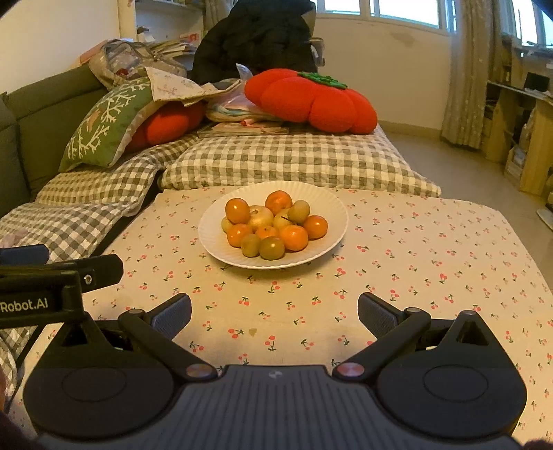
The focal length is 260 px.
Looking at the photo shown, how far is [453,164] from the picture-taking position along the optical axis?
1508mm

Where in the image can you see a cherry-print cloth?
(414,262)

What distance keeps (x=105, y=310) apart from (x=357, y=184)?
0.489 metres

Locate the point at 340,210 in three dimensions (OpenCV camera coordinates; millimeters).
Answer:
(95, -35, 360)

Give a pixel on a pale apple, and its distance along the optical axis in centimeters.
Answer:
(259,215), 36.4 centimeters

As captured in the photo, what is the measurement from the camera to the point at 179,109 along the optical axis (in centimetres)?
64.4

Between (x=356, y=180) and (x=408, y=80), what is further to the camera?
(x=408, y=80)

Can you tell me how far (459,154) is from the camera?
1.664 metres

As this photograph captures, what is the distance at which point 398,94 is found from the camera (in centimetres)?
185.9

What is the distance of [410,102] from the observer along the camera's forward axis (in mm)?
1864

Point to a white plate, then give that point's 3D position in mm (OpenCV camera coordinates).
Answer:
(331, 207), at (85, -41, 378)

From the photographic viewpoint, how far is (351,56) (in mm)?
1771

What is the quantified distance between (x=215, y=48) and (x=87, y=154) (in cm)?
89.8

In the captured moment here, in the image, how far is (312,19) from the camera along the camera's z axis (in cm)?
102.8

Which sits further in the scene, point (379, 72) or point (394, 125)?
point (394, 125)

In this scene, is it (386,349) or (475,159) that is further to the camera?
(475,159)

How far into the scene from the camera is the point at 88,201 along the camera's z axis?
50.6 centimetres

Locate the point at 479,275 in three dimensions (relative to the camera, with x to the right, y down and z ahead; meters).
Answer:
(0.304, 0.060, 0.289)

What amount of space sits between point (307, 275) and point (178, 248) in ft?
0.684

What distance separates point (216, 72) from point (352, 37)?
1.471m
